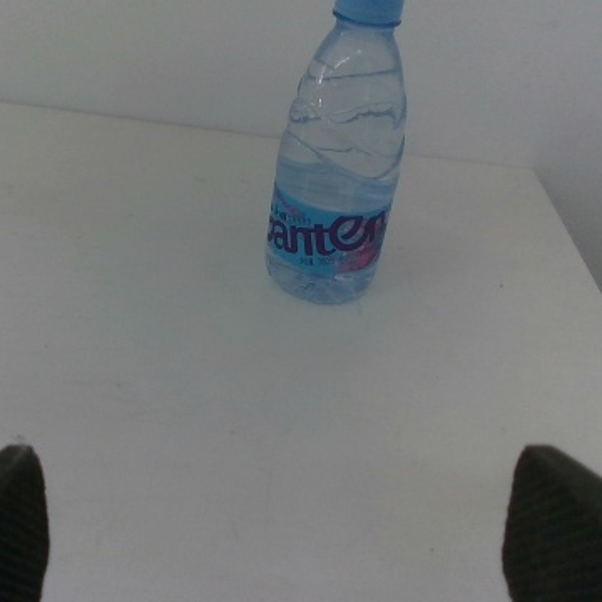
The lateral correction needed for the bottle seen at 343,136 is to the right.
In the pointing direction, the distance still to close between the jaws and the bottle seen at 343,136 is 29 cm.
